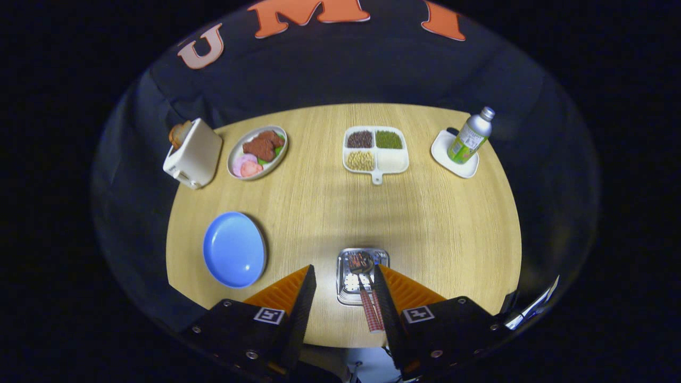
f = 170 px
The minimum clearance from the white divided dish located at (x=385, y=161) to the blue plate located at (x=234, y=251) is 25.9 centimeters.
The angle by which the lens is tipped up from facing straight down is 25 deg.
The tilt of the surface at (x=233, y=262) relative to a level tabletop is 6 deg.
